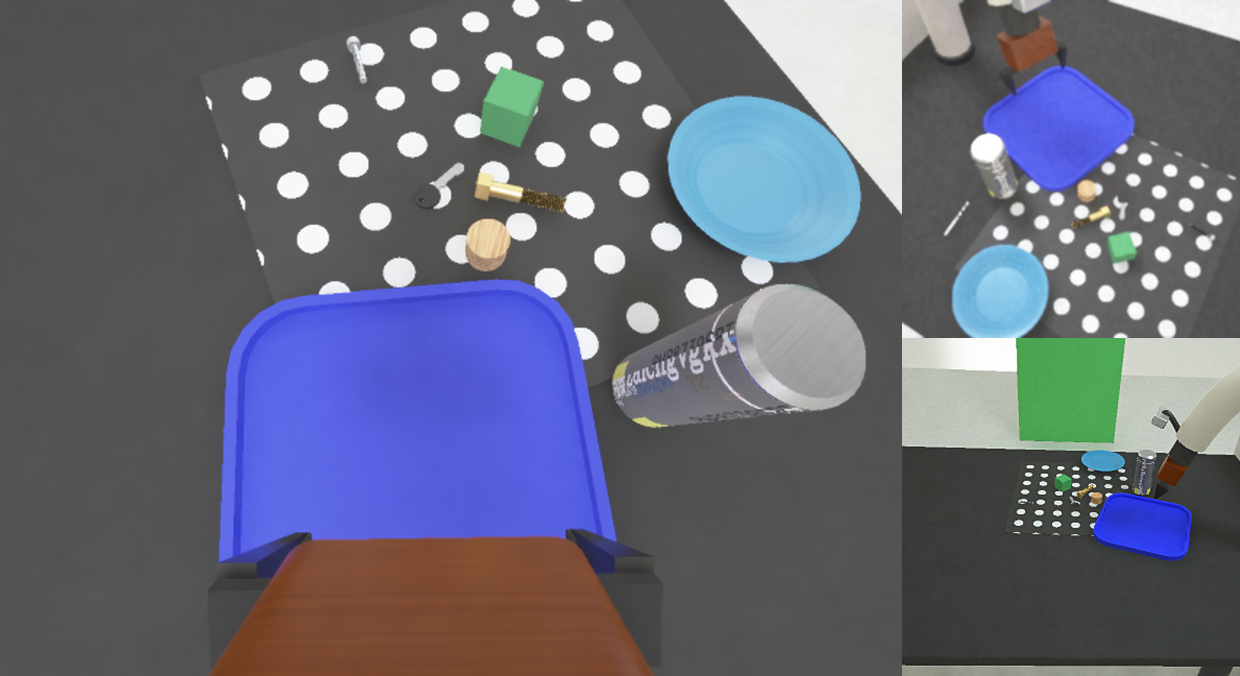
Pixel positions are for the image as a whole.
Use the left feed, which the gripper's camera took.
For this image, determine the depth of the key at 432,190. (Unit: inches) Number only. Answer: 13.0
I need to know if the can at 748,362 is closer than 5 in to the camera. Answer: No.
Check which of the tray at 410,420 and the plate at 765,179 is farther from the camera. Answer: plate
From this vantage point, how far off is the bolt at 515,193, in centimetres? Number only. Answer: 31.9
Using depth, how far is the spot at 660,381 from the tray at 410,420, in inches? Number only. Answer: 6.1
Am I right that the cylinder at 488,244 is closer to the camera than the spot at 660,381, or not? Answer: No.
